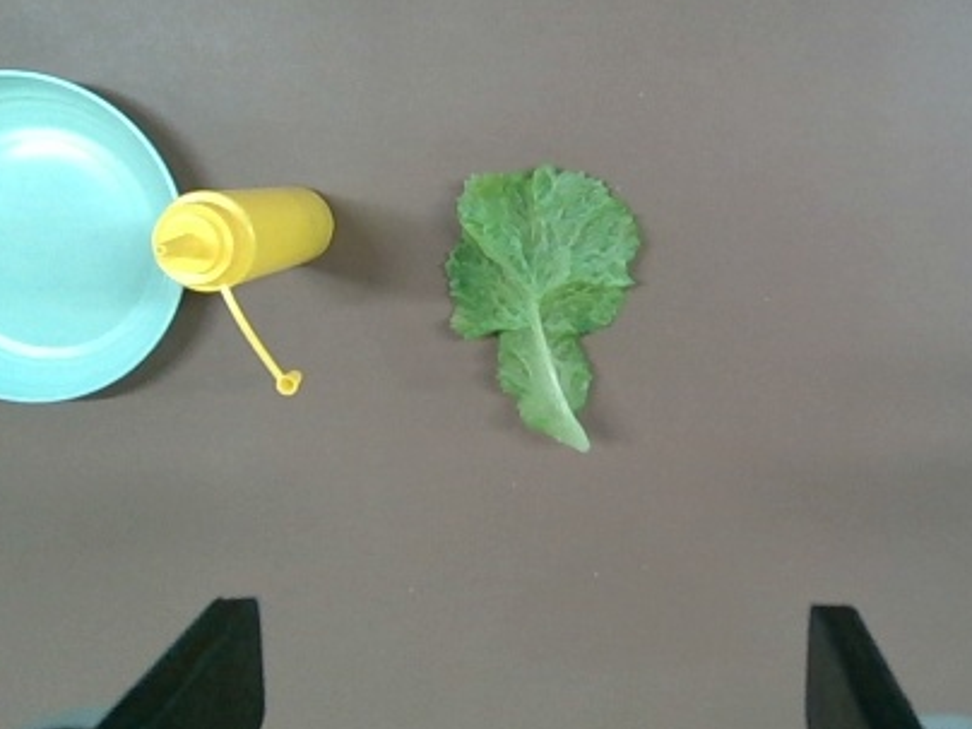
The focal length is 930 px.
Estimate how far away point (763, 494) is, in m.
0.598
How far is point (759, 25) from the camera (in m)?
0.556
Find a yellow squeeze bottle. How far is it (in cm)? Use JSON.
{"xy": [217, 241], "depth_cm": 42.4}
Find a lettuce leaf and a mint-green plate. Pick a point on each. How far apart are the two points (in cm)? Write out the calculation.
Lettuce leaf: at (537, 270), depth: about 55.8 cm
Mint-green plate: at (13, 193), depth: about 56.7 cm
Difference in the image plane: about 32.6 cm
Depth difference = 56.7 - 55.8 = 0.9 cm
Straight-line distance = sqrt(difference in the image plane^2 + depth difference^2) = sqrt(32.6^2 + 0.9^2) = 32.6 cm
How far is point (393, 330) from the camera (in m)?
0.584
